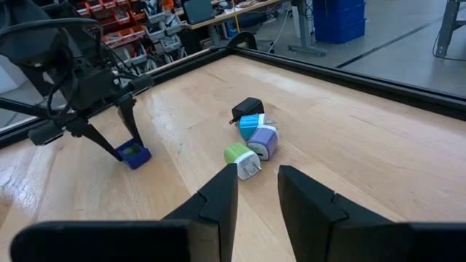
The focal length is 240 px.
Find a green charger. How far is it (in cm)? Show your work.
Pixel: (240, 156)
Endpoints: (230, 145), (255, 174)
Span in pixels = sqrt((255 - 230)**2 + (174 - 145)**2) = 38 px
True span ~ 4.4 cm
Distance = focal length * true span / span in pixels = 240 * 4.4 / 38 = 27.8 cm
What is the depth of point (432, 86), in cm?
179.9
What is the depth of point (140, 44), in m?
2.126
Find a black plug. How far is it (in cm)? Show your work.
Pixel: (250, 106)
Endpoints: (232, 113), (261, 103)
Span in pixels = sqrt((261 - 232)**2 + (113 - 103)**2) = 31 px
True span ~ 4.6 cm
Distance = focal length * true span / span in pixels = 240 * 4.6 / 31 = 35.6 cm
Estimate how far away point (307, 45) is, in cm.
313.1
